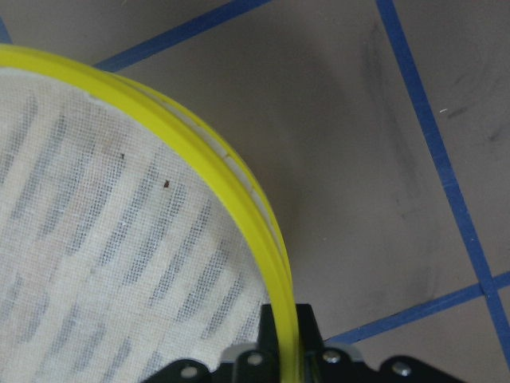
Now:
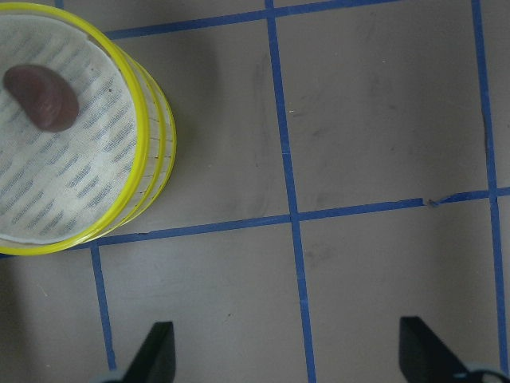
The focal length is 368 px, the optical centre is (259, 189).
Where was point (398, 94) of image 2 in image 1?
out of view
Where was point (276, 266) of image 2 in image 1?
[474, 371]
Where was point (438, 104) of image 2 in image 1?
out of view
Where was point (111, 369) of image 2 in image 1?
out of view
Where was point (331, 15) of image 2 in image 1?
out of view
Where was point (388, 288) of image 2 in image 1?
out of view
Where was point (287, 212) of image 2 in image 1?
[473, 281]
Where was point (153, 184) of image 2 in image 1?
hidden
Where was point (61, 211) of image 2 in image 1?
out of view
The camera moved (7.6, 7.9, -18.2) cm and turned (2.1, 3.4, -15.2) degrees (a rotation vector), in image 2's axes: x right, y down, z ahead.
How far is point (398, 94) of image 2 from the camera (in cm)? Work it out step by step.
Match in image 1: out of view, so can't triangulate
Estimated depth ≈ 42.8 cm
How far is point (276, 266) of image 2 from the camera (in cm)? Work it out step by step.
Match in image 1: (474, 371)
Lens distortion: small
Corrected for the turn = (474, 371) rotated by (-2.1, -3.4, 15.2) degrees = (394, 430)
Parallax in y = 430 - 266 = 164 px
Pixels from centre = 430 - 189 = 241 px
Depth = (focal length * move down - pixels from centre * move ahead) / parallax = (368 * 7.9 - 241 * (-18.2)) / 164 = (2907.2 - (-4386.2)) / 164 = 7293.4 / 164 = 44.5 cm
